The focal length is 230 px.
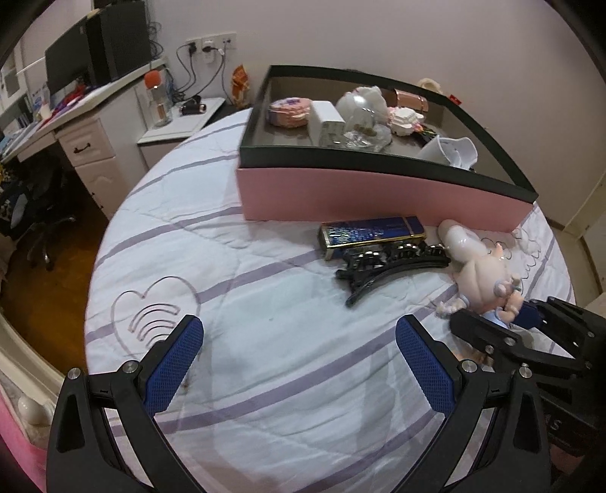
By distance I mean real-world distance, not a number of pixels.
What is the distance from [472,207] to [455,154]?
5.6 centimetres

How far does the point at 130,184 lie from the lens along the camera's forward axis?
2.502 feet

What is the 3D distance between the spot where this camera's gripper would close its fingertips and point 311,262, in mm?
32

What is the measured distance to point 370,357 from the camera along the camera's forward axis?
11.5 centimetres

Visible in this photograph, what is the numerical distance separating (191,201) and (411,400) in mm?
204

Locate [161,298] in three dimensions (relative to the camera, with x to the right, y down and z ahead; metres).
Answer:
(-0.083, 0.030, 0.124)

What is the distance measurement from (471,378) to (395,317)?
0.247 feet

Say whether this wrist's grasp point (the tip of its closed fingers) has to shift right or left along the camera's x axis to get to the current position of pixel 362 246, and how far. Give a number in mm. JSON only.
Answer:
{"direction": "right", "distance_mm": 42}

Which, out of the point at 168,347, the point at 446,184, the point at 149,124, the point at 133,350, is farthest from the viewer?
the point at 149,124

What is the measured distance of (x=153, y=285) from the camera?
12.8 centimetres

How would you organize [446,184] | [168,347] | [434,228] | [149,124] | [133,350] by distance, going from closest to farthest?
[168,347]
[133,350]
[446,184]
[434,228]
[149,124]

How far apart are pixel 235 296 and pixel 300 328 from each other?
4.2cm

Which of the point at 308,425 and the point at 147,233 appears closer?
the point at 308,425

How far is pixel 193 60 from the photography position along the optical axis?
0.744 metres

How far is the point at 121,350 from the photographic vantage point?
0.334ft

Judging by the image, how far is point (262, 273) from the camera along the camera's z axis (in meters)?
0.140

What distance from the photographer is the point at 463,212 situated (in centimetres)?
15.6

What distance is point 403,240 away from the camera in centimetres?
15.0

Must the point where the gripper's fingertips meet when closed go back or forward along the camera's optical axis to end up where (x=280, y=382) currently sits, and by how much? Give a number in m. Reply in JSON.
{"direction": "back", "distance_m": 0.025}

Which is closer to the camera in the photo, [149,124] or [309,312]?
[309,312]

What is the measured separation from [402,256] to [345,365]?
0.080m

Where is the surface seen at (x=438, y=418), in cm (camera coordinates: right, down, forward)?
(8.3, 10.0, 9.1)

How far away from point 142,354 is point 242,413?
0.218 ft

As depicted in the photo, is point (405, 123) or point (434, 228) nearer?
point (434, 228)

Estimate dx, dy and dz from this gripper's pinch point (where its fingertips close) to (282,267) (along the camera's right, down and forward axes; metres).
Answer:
(-0.009, -0.024, 0.013)

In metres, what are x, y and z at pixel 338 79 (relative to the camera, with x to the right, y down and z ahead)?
(0.057, -0.238, 0.260)

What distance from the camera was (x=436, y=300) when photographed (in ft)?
0.446
